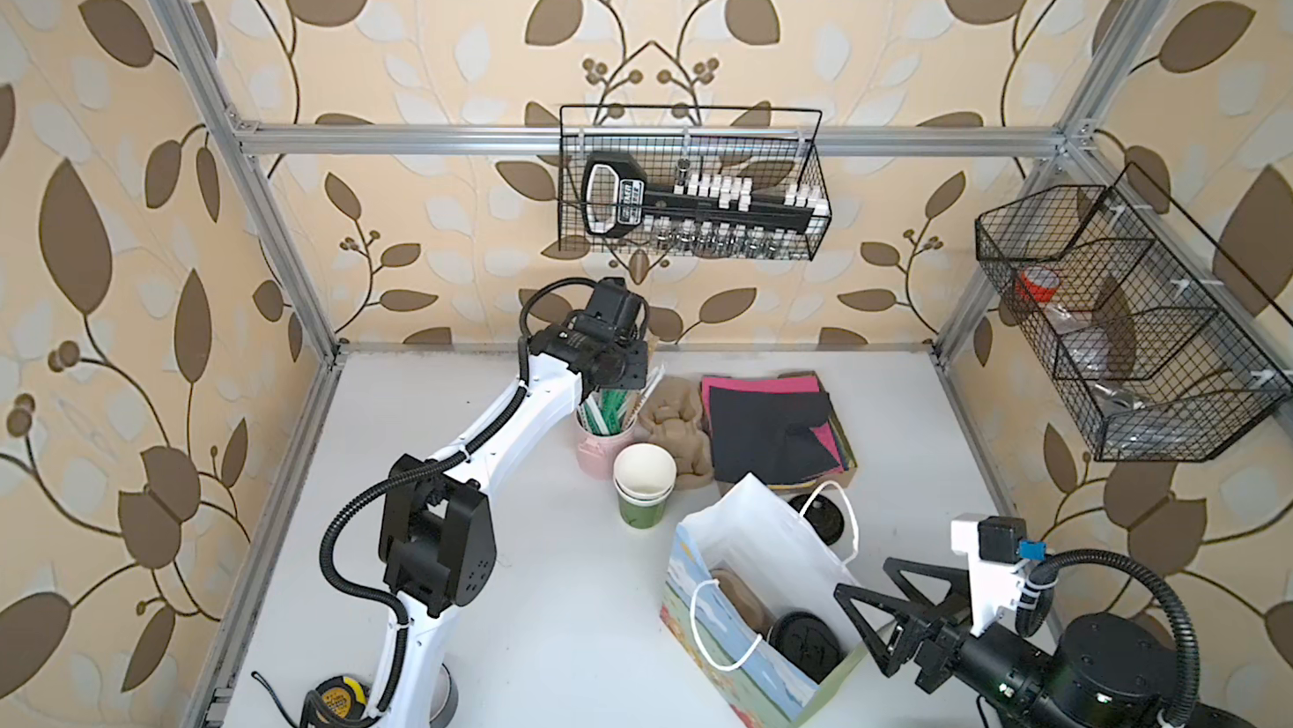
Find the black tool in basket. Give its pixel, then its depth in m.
(616, 197), 0.855 m
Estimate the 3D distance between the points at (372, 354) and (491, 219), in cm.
37.0
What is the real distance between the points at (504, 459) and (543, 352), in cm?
14.1
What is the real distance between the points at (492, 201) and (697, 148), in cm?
32.7
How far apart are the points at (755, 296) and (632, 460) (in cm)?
44.3
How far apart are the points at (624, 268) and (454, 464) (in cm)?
65.2
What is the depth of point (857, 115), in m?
0.92
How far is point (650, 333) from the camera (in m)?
1.24
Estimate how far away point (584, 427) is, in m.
0.98
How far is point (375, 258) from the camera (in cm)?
111.7
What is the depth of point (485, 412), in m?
0.62
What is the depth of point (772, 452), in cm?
99.6
